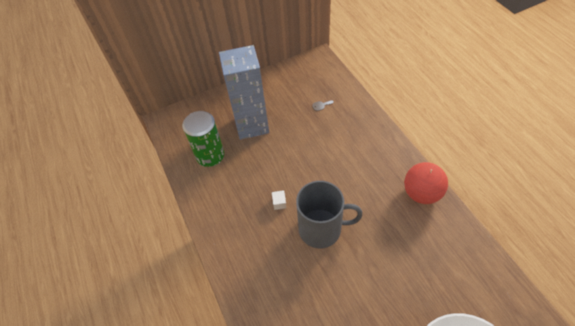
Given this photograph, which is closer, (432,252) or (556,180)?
(432,252)

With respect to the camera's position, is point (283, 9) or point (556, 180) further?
point (556, 180)

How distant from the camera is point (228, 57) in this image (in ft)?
2.729

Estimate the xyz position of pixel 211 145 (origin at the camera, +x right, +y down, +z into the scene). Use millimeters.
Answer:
(-160, -36, 878)

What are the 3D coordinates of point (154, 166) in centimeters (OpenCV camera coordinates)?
(-58.8, 1.7, 185.3)

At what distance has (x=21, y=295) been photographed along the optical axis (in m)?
1.561

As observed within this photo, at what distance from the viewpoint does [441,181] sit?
2.634 ft

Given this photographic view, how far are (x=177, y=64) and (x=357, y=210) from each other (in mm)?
539

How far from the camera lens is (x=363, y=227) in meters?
0.836

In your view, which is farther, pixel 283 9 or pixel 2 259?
pixel 2 259

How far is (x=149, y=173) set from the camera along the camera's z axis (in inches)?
72.21

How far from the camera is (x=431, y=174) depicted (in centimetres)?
80.5

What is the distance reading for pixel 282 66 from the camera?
3.628ft

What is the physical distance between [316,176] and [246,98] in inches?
8.79

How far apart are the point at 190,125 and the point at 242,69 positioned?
156mm

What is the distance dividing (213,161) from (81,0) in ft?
1.304

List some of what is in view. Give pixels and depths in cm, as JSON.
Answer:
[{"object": "box", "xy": [245, 91], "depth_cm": 85.4}, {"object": "key", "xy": [320, 105], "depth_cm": 101.8}, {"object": "mug", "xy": [322, 208], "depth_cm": 85.4}, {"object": "block", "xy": [279, 200], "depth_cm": 85.5}]

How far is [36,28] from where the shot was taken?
2.452 m
